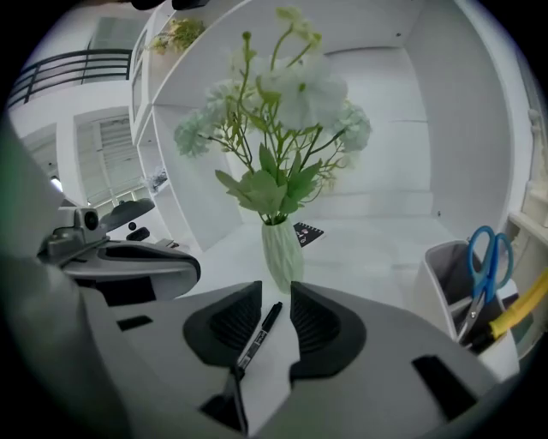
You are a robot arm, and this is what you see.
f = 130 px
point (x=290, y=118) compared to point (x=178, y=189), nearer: Point (x=290, y=118).
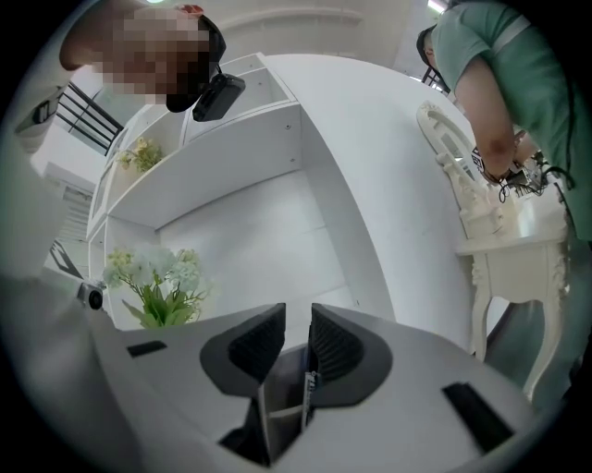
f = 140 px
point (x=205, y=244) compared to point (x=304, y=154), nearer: Point (x=304, y=154).
